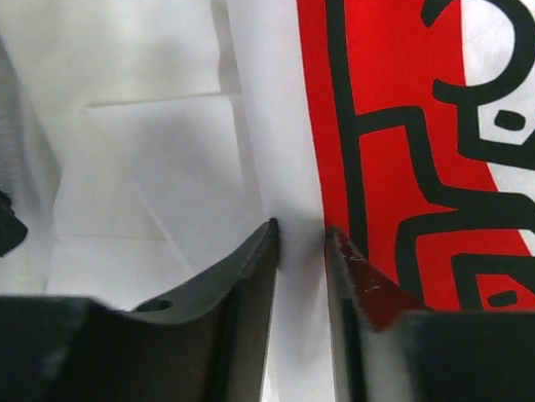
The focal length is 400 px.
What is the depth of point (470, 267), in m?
0.136
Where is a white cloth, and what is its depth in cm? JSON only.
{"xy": [174, 144], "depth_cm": 15.8}
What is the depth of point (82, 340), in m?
0.036
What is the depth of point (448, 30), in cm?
13.6
